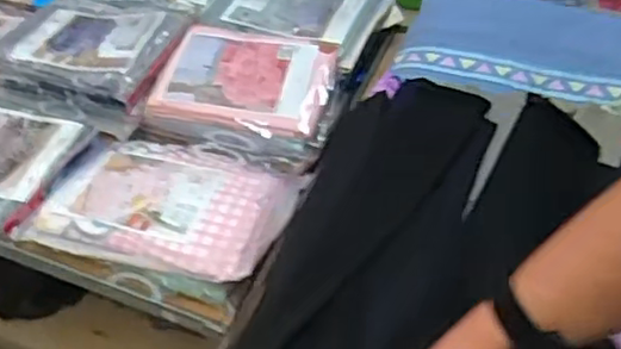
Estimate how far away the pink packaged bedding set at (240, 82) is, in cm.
147.0
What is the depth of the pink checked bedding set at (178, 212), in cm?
130.9
